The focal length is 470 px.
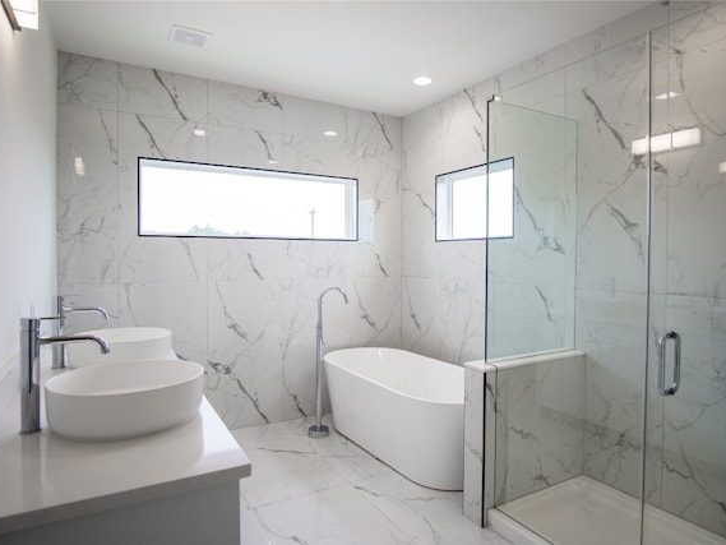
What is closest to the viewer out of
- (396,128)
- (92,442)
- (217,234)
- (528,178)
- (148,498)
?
(148,498)

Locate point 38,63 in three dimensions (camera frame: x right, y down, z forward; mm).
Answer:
(-1609, -1040, 2345)

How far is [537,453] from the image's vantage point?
8.56ft

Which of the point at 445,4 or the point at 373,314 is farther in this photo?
the point at 373,314

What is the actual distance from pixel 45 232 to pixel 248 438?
6.60 ft

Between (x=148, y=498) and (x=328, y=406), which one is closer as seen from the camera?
(x=148, y=498)

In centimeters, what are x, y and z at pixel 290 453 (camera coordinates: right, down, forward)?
(-52, 131, 338)

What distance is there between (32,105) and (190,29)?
1085mm

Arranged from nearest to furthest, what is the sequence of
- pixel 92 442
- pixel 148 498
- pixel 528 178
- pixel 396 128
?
pixel 148 498 → pixel 92 442 → pixel 528 178 → pixel 396 128

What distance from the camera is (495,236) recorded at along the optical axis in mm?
2668

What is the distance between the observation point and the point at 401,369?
161 inches

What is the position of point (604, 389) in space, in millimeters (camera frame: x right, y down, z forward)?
(1355, 660, 2602)

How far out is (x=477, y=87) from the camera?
364 centimetres

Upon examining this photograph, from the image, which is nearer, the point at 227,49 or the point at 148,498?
the point at 148,498

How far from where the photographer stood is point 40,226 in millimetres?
2406

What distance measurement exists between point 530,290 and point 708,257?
866 mm

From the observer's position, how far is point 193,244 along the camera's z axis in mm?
3593

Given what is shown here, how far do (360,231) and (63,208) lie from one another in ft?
7.66

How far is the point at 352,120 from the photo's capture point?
168 inches

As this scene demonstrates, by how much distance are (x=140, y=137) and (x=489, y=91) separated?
261 centimetres

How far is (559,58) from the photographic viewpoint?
3016 mm

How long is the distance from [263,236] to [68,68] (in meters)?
1.75

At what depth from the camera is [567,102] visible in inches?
112
